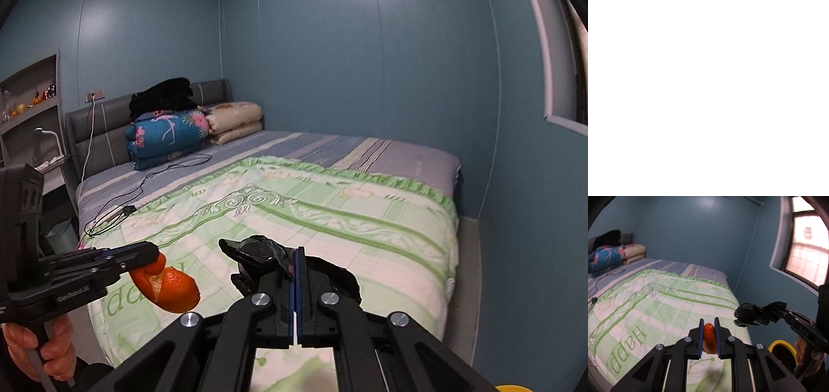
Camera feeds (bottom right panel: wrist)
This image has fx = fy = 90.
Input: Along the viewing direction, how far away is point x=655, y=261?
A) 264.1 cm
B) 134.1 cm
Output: B
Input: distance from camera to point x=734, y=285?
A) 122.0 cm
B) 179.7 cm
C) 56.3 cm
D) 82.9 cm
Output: B
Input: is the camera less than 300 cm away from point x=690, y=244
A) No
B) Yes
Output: B
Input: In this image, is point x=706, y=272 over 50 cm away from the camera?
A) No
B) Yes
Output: B
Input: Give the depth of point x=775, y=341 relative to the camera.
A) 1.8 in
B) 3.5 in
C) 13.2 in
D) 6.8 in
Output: C
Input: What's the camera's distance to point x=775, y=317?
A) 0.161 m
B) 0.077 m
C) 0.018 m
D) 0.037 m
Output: A
